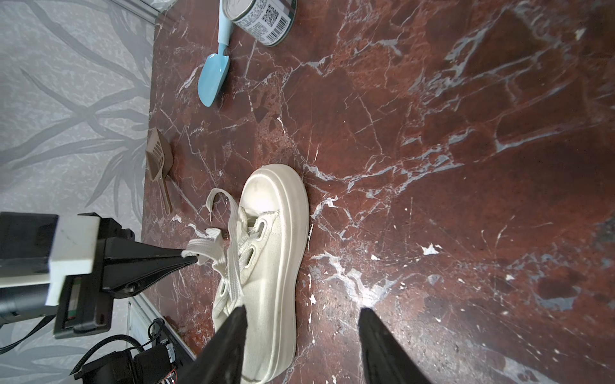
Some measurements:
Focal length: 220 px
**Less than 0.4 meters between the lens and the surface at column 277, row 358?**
Yes

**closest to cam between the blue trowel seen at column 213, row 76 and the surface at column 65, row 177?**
The blue trowel seen at column 213, row 76

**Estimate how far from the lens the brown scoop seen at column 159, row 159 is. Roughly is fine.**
0.51 meters

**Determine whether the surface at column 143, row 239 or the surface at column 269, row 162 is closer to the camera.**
The surface at column 269, row 162

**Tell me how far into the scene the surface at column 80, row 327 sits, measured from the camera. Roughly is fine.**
0.18 meters

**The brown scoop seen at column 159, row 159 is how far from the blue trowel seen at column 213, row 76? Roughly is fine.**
0.25 meters

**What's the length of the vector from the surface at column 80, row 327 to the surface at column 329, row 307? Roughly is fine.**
0.23 meters

